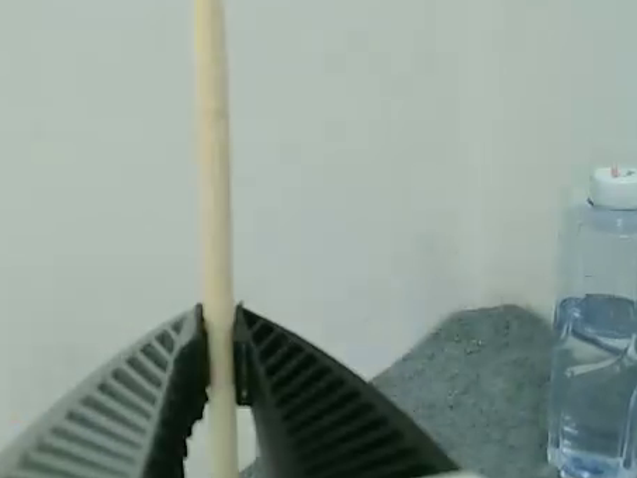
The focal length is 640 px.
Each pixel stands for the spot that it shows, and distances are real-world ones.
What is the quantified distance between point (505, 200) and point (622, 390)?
266 mm

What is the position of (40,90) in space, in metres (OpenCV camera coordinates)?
(-0.150, -0.080, 0.332)

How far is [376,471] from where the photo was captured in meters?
0.084

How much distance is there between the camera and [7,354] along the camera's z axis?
377 millimetres

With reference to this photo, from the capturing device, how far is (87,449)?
0.279 feet

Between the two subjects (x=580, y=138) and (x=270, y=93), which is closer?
(x=270, y=93)

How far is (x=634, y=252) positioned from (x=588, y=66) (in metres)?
0.238

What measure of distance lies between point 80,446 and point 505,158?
1.881 ft

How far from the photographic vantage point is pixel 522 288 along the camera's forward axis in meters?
0.642

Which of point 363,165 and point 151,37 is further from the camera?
point 363,165

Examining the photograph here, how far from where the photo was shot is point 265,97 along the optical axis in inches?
17.11

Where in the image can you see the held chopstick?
(206, 125)

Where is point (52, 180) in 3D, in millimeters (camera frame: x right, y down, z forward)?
(-154, -34, 359)

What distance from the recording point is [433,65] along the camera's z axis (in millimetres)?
569

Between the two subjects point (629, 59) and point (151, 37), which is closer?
point (151, 37)

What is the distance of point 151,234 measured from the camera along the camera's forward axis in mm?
421

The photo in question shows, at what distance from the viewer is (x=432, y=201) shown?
633mm

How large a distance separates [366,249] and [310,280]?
7.1 centimetres
